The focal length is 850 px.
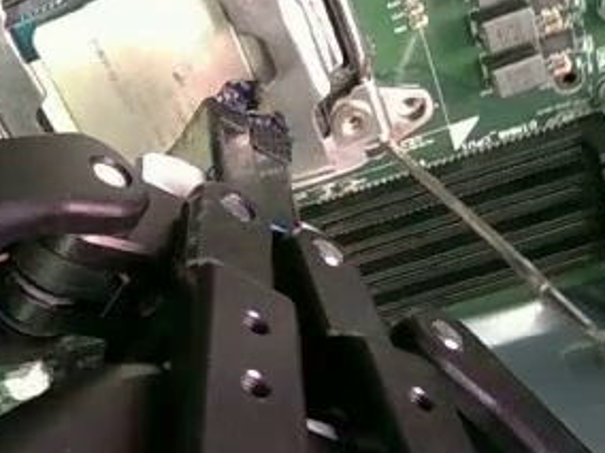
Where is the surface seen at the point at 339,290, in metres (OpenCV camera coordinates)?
(0.005, 0.009, 0.121)

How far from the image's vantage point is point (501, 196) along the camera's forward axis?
0.197m

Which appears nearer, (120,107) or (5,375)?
(120,107)

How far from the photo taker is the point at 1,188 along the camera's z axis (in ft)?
0.308

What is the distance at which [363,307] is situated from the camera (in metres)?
0.120

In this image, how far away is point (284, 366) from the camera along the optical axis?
91 millimetres

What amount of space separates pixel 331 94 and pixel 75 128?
0.054 metres

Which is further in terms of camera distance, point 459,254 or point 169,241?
point 459,254

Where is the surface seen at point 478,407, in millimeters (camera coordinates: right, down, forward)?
(22, 23, 114)

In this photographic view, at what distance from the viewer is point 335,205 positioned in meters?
0.196

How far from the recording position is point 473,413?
0.115 m

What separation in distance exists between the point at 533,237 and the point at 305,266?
0.096 metres

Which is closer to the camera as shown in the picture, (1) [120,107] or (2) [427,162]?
(1) [120,107]

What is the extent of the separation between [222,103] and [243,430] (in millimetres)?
91

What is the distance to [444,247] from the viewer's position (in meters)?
0.205

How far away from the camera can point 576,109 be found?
18.9 centimetres

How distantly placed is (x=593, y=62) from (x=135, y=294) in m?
0.116

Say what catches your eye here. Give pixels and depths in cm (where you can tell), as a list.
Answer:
- socket (126, 62): 16.4 cm
- thin wire lever (514, 252)
